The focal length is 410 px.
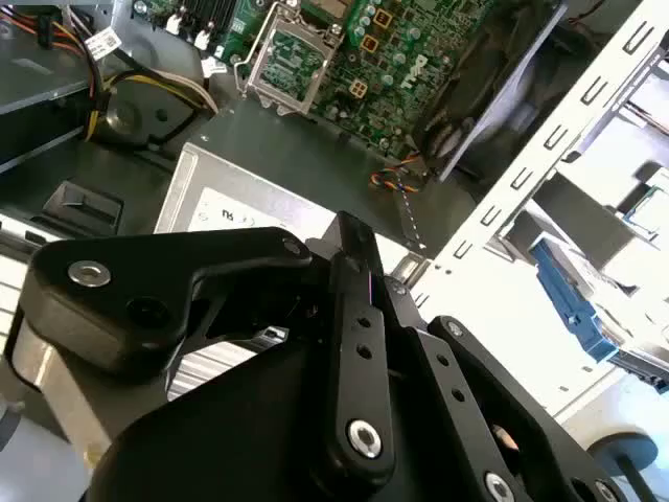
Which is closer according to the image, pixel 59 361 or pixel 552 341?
pixel 59 361

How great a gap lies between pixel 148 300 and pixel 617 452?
101.24 inches

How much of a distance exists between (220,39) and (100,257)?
0.273m

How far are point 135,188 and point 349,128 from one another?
0.179m

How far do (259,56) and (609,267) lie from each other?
26.9 cm

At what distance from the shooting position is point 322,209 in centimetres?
21.9

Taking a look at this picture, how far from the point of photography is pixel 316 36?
0.977ft

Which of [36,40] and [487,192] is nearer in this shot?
[487,192]

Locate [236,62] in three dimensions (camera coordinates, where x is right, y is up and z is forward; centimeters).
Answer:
(-7.3, 14.1, 31.0)

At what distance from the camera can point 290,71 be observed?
315 millimetres

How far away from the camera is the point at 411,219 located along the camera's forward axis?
0.876ft

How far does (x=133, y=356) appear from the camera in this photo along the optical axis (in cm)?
6.3

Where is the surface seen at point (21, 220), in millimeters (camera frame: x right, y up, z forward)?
(-165, 16, 216)

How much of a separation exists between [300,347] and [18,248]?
0.698 feet

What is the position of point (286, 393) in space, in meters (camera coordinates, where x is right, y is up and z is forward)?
(-0.008, -0.026, 0.073)

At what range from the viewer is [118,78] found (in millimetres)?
307

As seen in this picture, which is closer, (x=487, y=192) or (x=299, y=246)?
(x=299, y=246)

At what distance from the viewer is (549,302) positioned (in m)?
0.446

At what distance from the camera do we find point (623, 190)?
36.8 centimetres

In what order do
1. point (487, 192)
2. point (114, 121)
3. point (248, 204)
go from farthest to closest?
point (114, 121) > point (248, 204) > point (487, 192)

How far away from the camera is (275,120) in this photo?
11.39 inches

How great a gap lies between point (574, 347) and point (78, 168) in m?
0.533

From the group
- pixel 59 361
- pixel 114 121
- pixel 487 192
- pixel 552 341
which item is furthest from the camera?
pixel 552 341
